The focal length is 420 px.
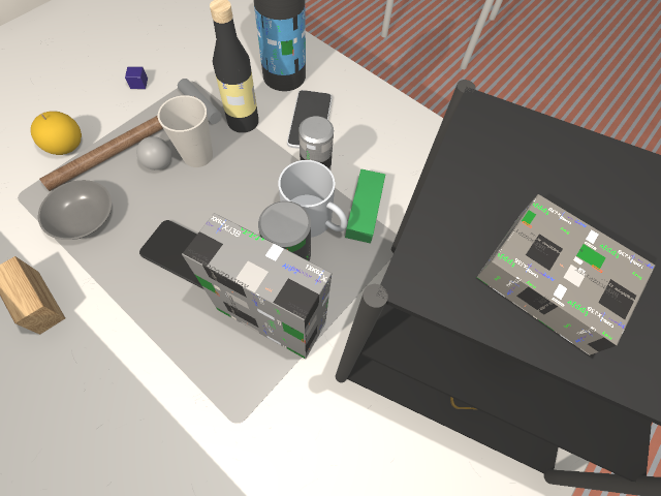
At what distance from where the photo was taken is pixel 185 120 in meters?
0.72

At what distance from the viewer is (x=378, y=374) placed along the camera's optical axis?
0.60m

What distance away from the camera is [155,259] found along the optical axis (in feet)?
2.16

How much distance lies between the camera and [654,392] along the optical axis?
27.2cm

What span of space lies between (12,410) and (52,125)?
44.4 cm

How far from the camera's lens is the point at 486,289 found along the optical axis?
298 millimetres

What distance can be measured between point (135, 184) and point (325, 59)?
467mm

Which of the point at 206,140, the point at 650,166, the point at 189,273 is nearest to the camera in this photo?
the point at 650,166

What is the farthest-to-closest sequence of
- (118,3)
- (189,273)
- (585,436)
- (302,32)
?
(118,3)
(302,32)
(189,273)
(585,436)

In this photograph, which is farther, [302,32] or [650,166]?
[302,32]

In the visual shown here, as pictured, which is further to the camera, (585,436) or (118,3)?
(118,3)

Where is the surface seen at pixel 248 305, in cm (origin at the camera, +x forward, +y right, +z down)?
(50.3, -9.9, 6.9)

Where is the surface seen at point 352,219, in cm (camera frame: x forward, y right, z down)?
(67.9, 3.6, -4.6)

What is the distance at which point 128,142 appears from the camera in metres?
0.74

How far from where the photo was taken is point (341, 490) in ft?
1.77

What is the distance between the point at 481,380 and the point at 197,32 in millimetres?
888

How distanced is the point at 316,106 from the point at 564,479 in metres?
0.71

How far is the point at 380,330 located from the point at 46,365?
0.48m

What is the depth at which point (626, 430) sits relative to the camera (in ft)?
1.38

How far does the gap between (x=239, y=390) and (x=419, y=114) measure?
60.9cm

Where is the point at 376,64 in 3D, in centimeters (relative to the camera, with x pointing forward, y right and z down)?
(178.7, 19.6, -78.3)

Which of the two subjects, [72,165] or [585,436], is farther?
[72,165]

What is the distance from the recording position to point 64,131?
0.70 meters
